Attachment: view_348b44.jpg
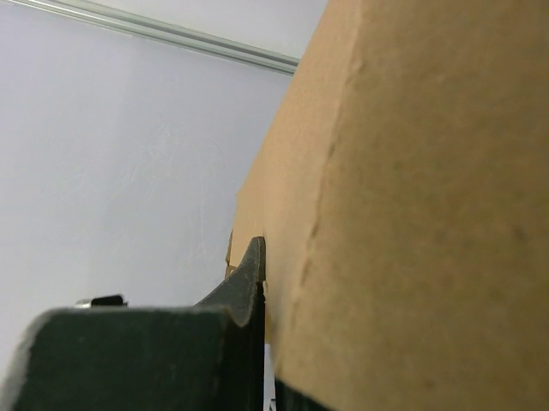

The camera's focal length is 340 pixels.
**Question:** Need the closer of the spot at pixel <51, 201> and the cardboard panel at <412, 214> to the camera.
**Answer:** The cardboard panel at <412, 214>

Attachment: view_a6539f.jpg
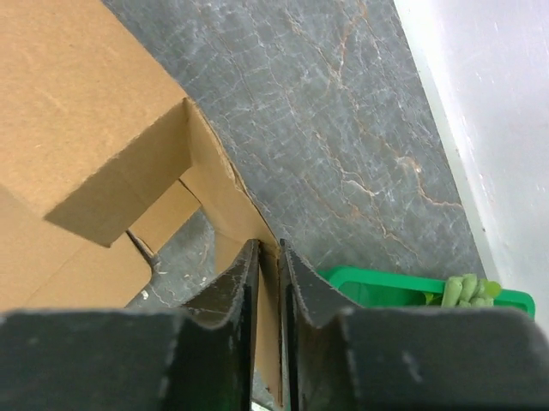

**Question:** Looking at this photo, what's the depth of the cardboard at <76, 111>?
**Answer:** 113 mm

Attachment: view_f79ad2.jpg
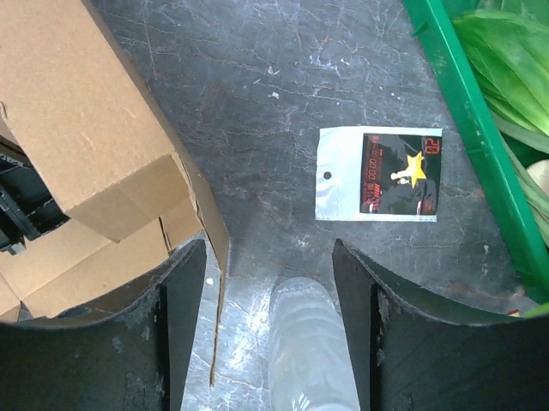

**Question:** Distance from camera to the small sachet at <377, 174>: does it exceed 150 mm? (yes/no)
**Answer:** Yes

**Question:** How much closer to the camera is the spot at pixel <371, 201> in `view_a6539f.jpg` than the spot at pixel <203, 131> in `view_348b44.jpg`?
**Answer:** 355 mm

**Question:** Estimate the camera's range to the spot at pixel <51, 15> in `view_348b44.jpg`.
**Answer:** 666 mm

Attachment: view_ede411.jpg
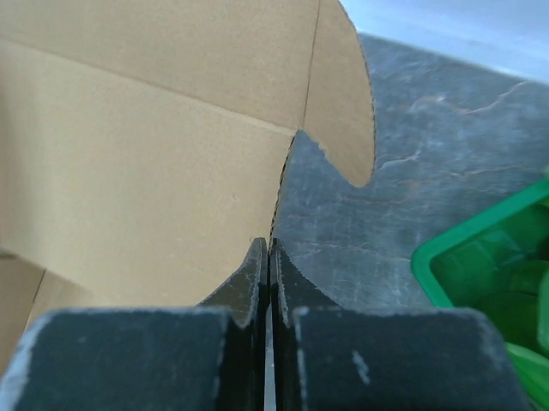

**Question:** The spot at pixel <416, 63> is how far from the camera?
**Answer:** 339 mm

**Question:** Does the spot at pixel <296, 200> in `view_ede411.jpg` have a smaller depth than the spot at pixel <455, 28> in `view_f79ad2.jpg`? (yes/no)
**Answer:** No

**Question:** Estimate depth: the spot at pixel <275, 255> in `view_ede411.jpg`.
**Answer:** 122 mm

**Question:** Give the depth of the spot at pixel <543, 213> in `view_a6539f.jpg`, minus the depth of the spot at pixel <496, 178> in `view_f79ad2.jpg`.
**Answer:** 61 mm

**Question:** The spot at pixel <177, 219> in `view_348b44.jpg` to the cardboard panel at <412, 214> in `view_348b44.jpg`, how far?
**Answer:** 664 mm

